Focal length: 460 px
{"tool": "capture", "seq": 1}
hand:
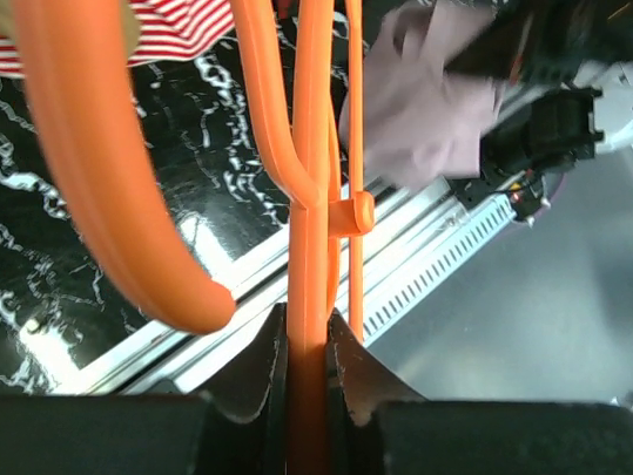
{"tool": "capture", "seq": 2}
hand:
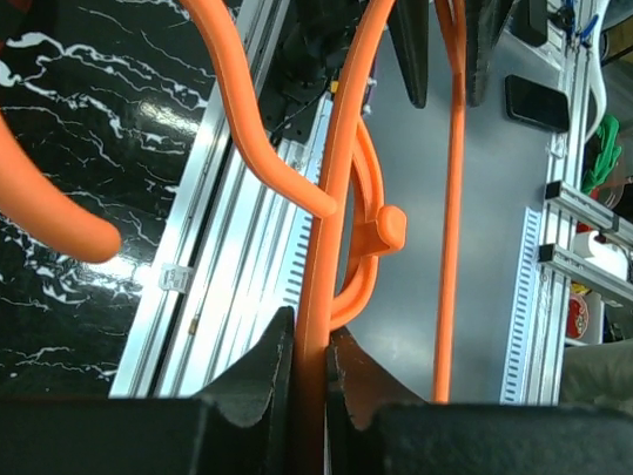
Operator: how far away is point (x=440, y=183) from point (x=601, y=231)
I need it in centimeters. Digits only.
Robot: 36.6
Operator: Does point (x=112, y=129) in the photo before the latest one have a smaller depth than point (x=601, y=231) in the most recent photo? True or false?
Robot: true
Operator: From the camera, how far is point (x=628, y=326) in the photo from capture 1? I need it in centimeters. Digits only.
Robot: 71.3
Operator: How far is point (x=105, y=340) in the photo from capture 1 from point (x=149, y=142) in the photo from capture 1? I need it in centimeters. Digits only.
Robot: 20.2
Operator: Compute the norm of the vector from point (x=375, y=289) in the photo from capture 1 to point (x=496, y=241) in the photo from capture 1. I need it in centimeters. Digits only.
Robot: 19.9
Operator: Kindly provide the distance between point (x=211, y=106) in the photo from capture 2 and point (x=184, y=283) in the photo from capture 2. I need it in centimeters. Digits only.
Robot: 20.1
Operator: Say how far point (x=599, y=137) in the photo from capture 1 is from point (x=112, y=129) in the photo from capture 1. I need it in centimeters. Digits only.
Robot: 55.6
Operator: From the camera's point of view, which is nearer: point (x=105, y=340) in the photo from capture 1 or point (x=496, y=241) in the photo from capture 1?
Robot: point (x=105, y=340) in the photo from capture 1
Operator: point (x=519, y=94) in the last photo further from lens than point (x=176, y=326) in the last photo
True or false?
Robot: true
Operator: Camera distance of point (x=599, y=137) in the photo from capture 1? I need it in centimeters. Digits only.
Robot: 48.7
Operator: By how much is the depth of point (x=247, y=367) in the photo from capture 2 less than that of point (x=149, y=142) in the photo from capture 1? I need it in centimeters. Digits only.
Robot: 37.6
